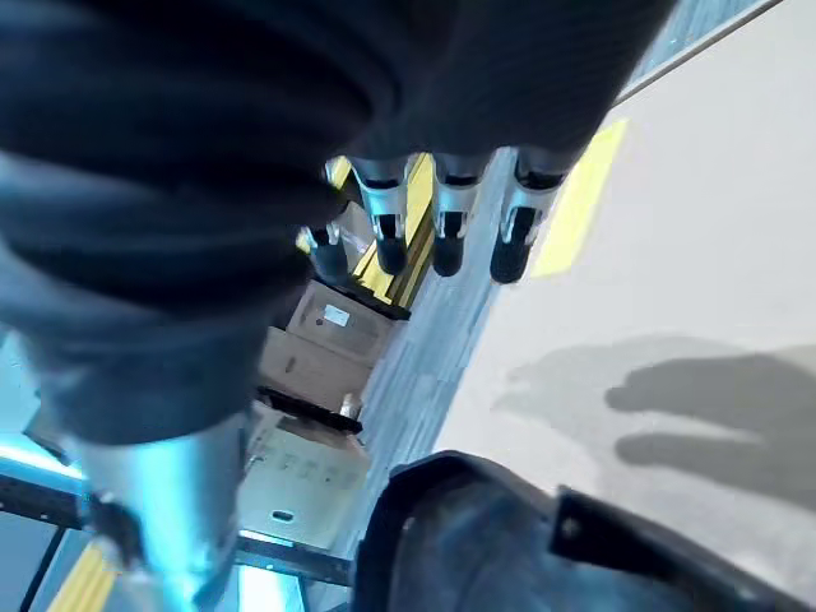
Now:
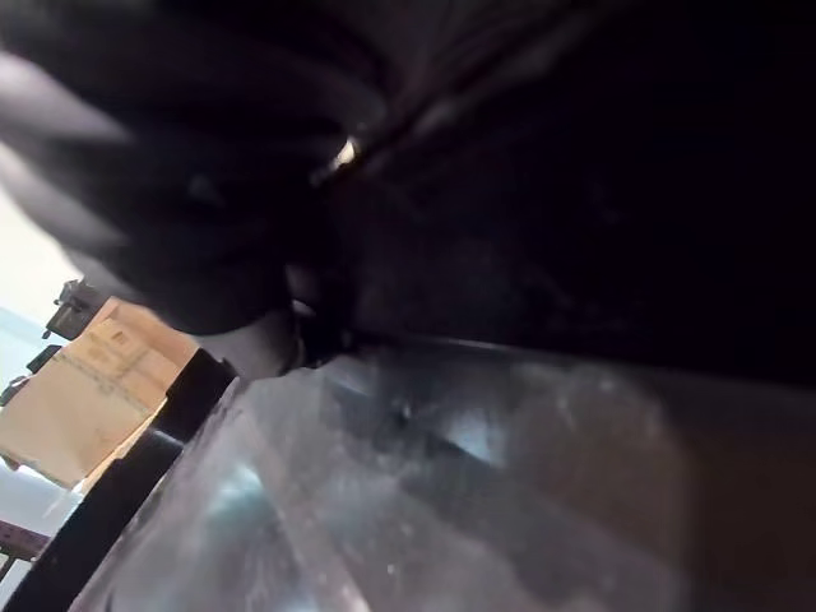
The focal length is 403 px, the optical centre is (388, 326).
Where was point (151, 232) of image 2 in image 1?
moved
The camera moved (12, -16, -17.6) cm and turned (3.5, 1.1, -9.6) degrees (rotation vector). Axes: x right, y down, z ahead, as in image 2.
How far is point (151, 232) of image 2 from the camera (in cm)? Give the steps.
In image 1: it moved, so can't triangulate
Depth by eye ≈ 6.3 cm
